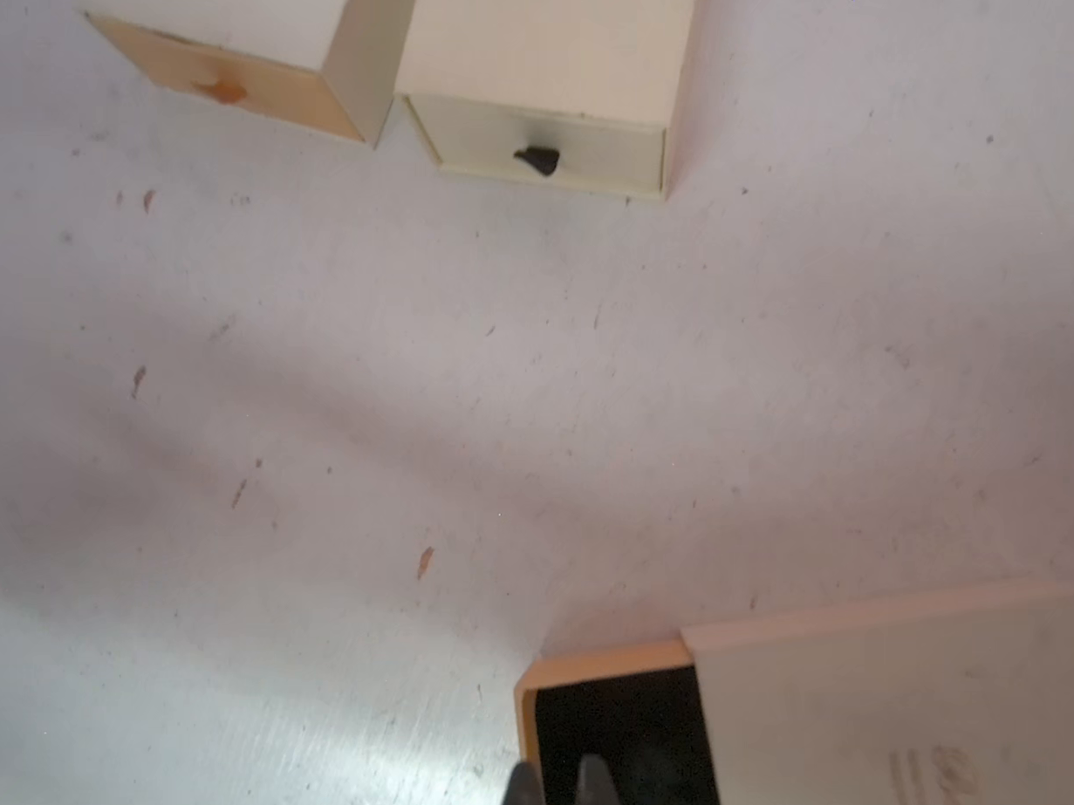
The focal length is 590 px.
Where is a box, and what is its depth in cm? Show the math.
Position in the image: (543, 64)
Edges: (410, 33), (683, 69)
Apparent size = √((683 - 410)² + (69 - 33)²) = 275 px
Real size ≈ 7.7 cm
Distance = focal length · real size / apparent size = 590 · 7.7 / 275 = 16.5 cm
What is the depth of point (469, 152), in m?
0.19
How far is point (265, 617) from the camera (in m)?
0.19
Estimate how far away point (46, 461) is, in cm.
20.8
